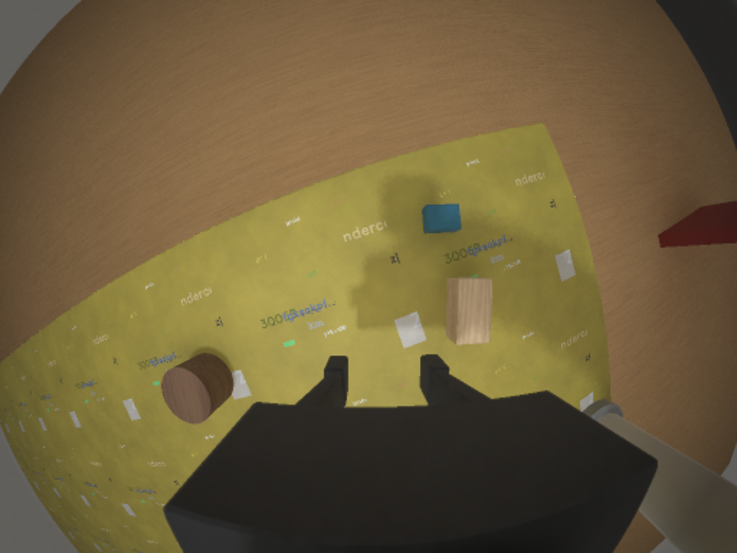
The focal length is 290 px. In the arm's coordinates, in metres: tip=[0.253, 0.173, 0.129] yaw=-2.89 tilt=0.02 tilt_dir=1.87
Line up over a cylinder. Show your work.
Cylinder: pixel (197, 388)
Going straight down, the gripper lands at: (377, 333)
Gap right in the image ≈ -0.152 m
Gap up in the image ≈ -0.040 m
Image right, in the arm's axes = (cos(yaw), sin(yaw)) = (cos(-2.89), sin(-2.89)) = (-0.969, -0.249)
Image up, in the arm's axes = (-sin(yaw), cos(yaw)) = (0.249, -0.969)
Move = gap right × image right + gap up × image up = -0.152 × (-0.969, -0.249) + (-0.040) × (0.249, -0.969) = (0.137, 0.077) m
Target = tip + move = (0.253, 0.173) + (0.137, 0.077) = (0.390, 0.250) m
Distance to move = √(0.137² + 0.077²) = 0.157 m
Lined up already (within 0.02 m)? 0.157 ≥ 0.02, so no
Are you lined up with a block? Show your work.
Block: pixel (468, 310)
Going straight down, the gripper lands at: (377, 333)
Gap right in the image ≈ 0.070 m
Gap up in the image ≈ 0.024 m
Image right, in the arm's axes = (cos(yaw), sin(yaw)) = (cos(-2.89), sin(-2.89)) = (-0.969, -0.249)
Image up, in the arm's axes = (-sin(yaw), cos(yaw)) = (0.249, -0.969)
Move = gap right × image right + gap up × image up = 0.070 × (-0.969, -0.249) + 0.024 × (0.249, -0.969) = (-0.062, -0.041) m
Target = tip + move = (0.253, 0.173) + (-0.062, -0.041) = (0.191, 0.132) m
Distance to move = √((-0.062)² + (-0.041)²) = 0.074 m
Lined up (within 0.02 m)? 0.074 ≥ 0.02, so no
